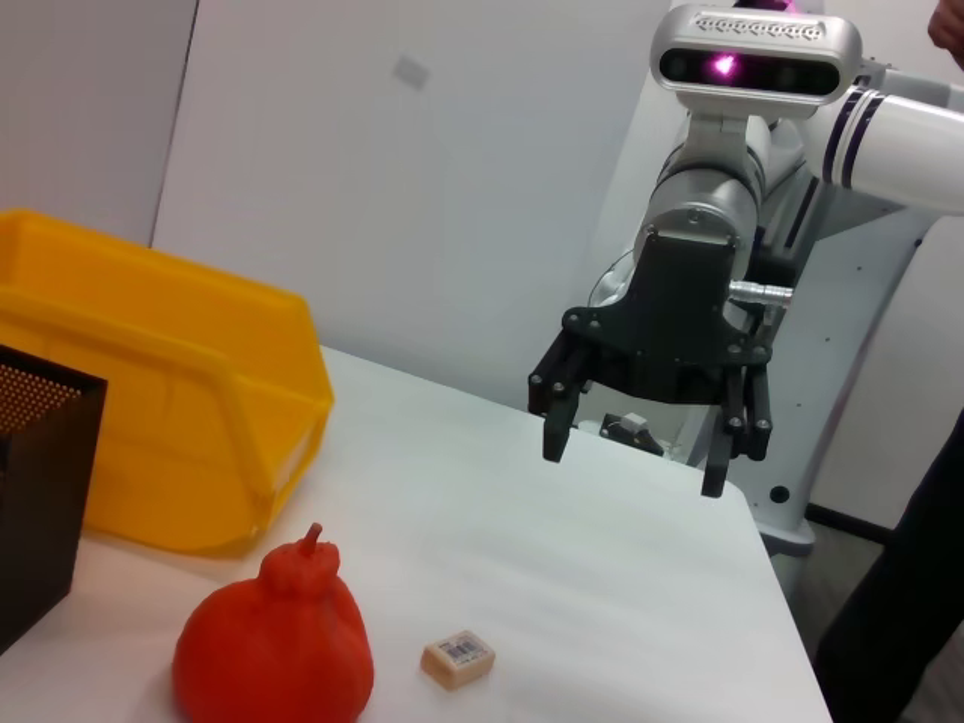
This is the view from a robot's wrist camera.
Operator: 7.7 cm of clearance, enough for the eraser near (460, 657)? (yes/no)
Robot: yes
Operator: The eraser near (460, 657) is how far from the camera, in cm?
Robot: 45.0
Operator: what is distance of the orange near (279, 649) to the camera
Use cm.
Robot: 35.7
